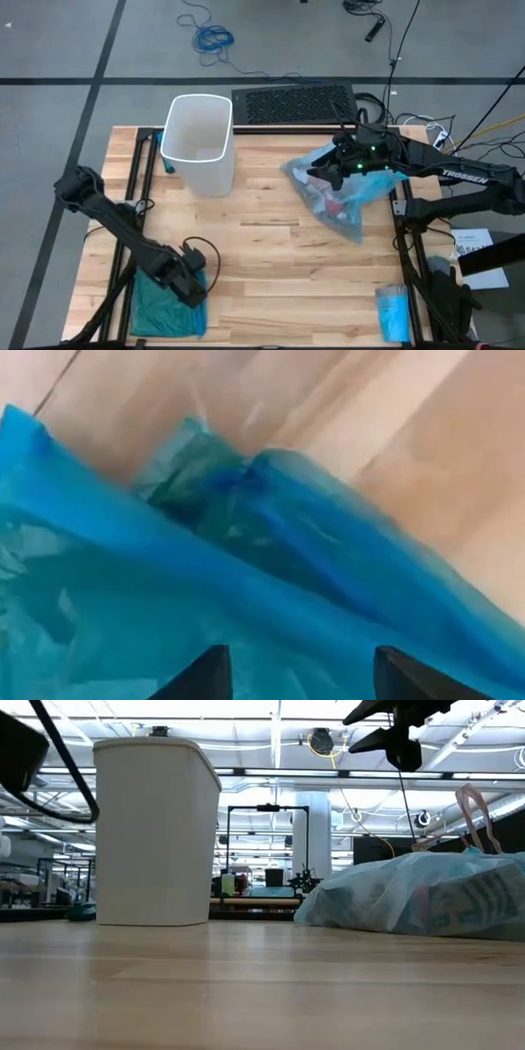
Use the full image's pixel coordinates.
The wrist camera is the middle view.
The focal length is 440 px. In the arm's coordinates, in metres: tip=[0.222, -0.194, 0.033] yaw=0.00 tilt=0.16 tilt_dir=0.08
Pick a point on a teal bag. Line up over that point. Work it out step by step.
Teal bag: at (173, 640)
Where the gripper would land: (282, 613)
Error right in the image ~ -0.036 m
Error up in the image ~ -0.009 m
Image right, in the arm's axes = (cos(yaw), sin(yaw)) = (cos(0.00), sin(0.00)) = (1.000, 0.000)
Image up, in the arm's axes = (-sin(yaw), cos(yaw)) = (0.000, 1.000)
Move = error right * image right + error up * image up = -0.036 * (1.000, 0.000) + (-0.009) * (0.000, 1.000) = (-0.036, -0.009) m
New position = tip + move = (0.222, -0.194) + (-0.036, -0.009) = (0.186, -0.203) m
Length of the move = sqrt((-0.036)**2 + (-0.009)**2) = 0.037 m
Lined up already (within 0.02 m)? 0.037 >= 0.02, so no
